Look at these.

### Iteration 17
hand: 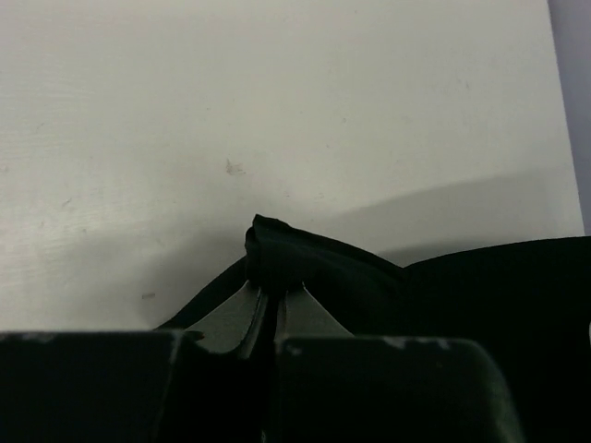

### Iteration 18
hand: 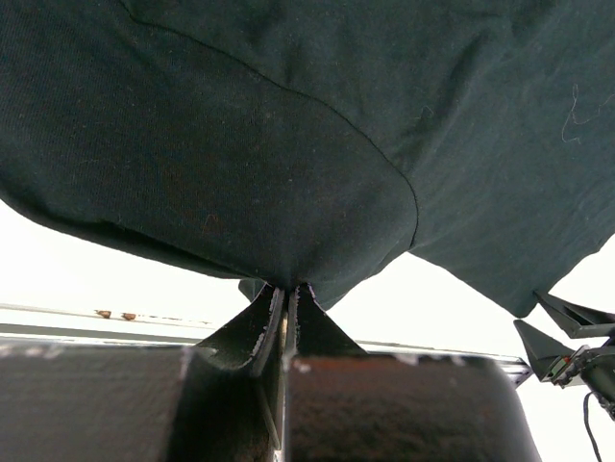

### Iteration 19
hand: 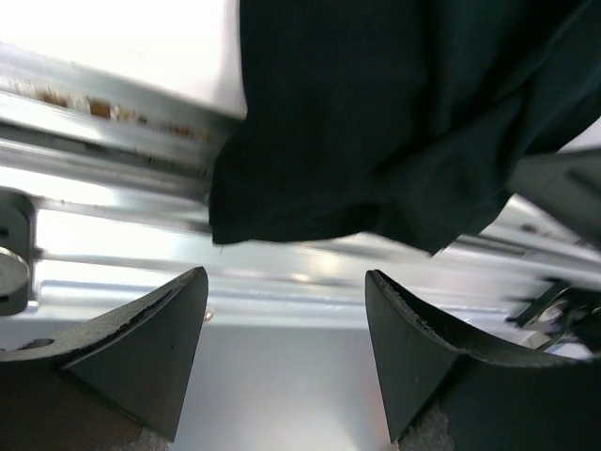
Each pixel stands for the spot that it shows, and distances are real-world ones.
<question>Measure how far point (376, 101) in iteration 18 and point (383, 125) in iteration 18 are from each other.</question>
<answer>0.5 inches</answer>
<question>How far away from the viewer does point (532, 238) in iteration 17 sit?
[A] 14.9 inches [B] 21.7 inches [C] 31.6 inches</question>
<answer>B</answer>
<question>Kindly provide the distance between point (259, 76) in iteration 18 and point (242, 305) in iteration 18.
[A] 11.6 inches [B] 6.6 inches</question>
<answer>B</answer>
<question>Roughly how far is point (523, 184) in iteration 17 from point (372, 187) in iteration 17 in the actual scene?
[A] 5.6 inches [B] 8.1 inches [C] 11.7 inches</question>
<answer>C</answer>
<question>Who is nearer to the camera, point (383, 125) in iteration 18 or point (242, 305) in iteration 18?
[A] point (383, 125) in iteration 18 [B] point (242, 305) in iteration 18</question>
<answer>A</answer>
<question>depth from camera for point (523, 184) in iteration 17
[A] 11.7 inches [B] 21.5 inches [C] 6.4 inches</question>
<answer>B</answer>
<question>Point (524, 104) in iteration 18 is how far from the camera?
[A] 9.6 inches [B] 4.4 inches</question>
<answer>A</answer>
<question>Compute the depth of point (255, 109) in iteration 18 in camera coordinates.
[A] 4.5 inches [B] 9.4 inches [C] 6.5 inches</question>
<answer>C</answer>
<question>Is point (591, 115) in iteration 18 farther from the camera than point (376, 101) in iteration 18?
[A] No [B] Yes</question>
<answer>B</answer>
